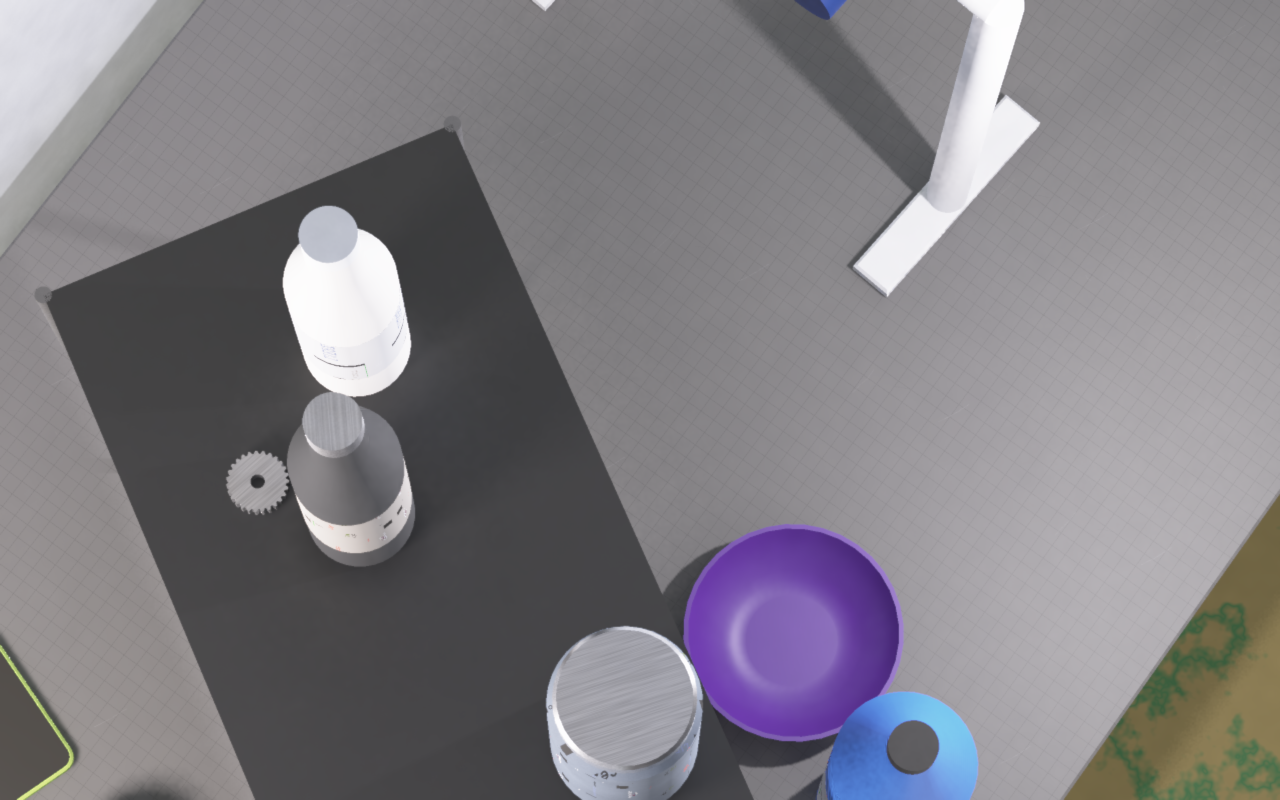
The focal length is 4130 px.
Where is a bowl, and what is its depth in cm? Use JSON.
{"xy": [793, 631], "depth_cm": 272.7}
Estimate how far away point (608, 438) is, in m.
2.760
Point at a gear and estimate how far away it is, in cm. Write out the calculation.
Location: (258, 470)
Edge pixels: (258, 453), (258, 513)
Span in pixels = 513 − 453 = 60 px
Physical span ≈ 3.3 cm
Distance = focal length × physical span / span in pixels = 4130 × 3.3 / 60 = 227.2 cm
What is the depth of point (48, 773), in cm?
269.9
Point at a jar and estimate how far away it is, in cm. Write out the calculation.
Location: (624, 716)
Edge pixels: (547, 712), (701, 712)
Span in pixels = 701 − 547 = 154 px
Physical span ≈ 7.9 cm
Distance = focal length × physical span / span in pixels = 4130 × 7.9 / 154 = 211.9 cm
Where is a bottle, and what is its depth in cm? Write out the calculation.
Location: (346, 304)
Edge pixels: (290, 313), (399, 288)
Span in pixels = √((399 − 290)² + (313 − 288)²) = 112 px
Physical span ≈ 5.9 cm
Distance = focal length × physical span / span in pixels = 4130 × 5.9 / 112 = 217.6 cm
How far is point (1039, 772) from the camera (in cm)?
271.1
